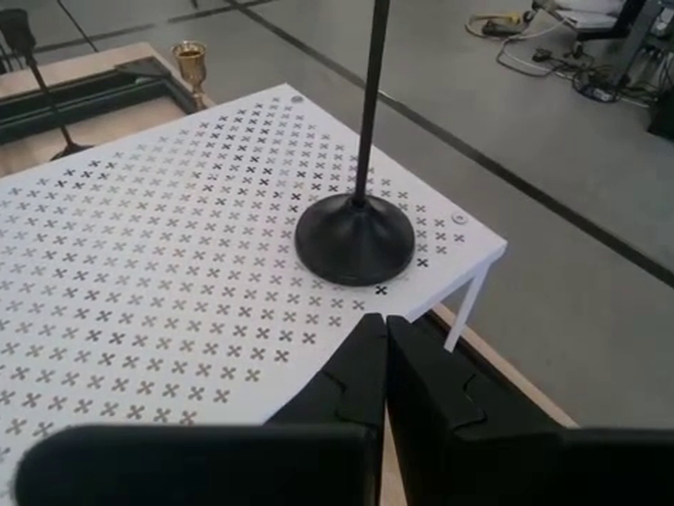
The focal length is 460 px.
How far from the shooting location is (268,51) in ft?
8.92

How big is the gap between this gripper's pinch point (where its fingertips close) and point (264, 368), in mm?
115

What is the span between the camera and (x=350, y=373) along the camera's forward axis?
2.90 inches

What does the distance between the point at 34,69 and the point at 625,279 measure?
69.09 inches

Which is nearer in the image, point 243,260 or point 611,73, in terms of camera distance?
point 243,260

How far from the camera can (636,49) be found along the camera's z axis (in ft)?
8.19

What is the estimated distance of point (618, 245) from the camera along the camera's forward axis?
1702mm

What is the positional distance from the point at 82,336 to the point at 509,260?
5.211 feet

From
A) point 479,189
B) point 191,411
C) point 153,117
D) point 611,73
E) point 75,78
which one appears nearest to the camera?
point 191,411

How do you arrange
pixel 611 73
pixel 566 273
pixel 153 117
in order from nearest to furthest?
pixel 153 117, pixel 566 273, pixel 611 73

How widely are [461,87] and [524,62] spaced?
0.59 metres

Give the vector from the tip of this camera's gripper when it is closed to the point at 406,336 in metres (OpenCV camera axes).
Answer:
(0.002, -0.003, -0.018)

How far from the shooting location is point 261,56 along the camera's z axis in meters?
2.66

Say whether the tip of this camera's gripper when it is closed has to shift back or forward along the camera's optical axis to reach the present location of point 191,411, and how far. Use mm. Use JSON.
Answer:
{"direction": "forward", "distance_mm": 86}

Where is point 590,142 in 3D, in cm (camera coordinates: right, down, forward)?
(122.5, -53.3, 218.6)

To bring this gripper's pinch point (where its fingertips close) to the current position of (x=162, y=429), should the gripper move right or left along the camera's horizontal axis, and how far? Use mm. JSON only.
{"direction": "left", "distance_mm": 25}

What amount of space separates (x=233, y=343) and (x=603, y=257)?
1.76 metres

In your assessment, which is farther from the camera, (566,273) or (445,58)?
(445,58)

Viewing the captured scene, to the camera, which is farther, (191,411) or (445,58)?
(445,58)

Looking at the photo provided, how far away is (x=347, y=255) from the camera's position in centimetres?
24.1

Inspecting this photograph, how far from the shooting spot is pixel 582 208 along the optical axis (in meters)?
1.84

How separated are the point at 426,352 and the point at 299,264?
17.4 cm

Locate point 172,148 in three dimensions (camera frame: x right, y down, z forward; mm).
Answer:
(-114, -72, 318)

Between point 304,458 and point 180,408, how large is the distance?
0.590 feet

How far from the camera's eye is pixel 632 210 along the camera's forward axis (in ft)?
6.07

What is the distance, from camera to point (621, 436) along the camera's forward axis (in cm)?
3.5

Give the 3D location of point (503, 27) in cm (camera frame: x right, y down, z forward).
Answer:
(112.2, -151.8, 305.8)
